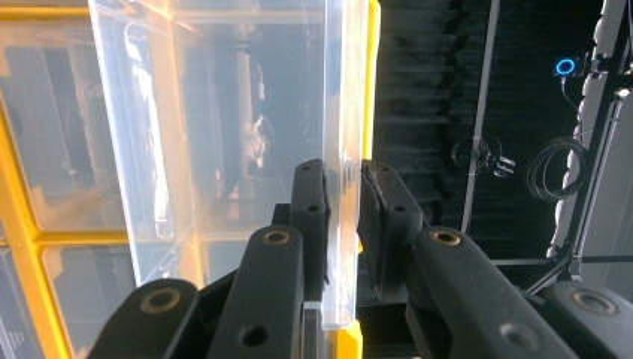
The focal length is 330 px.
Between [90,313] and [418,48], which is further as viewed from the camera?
[418,48]

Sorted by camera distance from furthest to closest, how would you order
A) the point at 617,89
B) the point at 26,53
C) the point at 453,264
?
the point at 617,89
the point at 26,53
the point at 453,264

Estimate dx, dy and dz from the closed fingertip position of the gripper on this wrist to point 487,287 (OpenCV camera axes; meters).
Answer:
(0.022, 0.013, -0.055)

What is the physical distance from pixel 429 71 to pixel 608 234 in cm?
183.5

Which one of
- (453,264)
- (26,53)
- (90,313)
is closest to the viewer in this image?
(453,264)

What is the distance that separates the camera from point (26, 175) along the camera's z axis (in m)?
0.181

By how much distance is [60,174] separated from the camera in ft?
0.600

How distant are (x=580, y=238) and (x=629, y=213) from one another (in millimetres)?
1636

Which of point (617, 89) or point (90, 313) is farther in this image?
point (617, 89)

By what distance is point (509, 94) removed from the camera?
6.763 feet

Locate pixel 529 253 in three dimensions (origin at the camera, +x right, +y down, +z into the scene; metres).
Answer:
(1.549, 0.538, 2.339)

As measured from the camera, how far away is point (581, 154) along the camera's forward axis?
4.074ft

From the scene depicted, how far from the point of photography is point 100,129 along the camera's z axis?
18.0 cm

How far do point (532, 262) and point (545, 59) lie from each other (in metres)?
1.340

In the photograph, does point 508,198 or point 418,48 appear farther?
point 508,198

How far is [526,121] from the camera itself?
2.097 metres

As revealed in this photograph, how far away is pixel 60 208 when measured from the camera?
0.618 feet

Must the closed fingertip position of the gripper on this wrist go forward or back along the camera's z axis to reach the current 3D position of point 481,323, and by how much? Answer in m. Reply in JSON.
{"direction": "back", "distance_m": 0.062}

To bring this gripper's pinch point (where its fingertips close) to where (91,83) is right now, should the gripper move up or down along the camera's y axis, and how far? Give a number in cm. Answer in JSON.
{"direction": "up", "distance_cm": 5.8}

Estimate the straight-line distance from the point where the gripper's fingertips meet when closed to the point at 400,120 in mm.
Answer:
2085

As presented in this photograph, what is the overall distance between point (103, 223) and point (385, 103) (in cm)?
203.1

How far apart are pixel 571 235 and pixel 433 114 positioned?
3.465 ft

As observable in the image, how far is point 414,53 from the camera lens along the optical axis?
2.034 m

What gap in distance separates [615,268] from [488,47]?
193.0 centimetres

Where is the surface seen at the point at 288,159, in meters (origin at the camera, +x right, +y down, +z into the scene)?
(-0.015, -0.011, 0.187)

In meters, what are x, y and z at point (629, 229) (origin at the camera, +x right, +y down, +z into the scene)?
(2.308, 0.370, 2.378)

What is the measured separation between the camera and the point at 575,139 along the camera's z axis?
125.6 centimetres
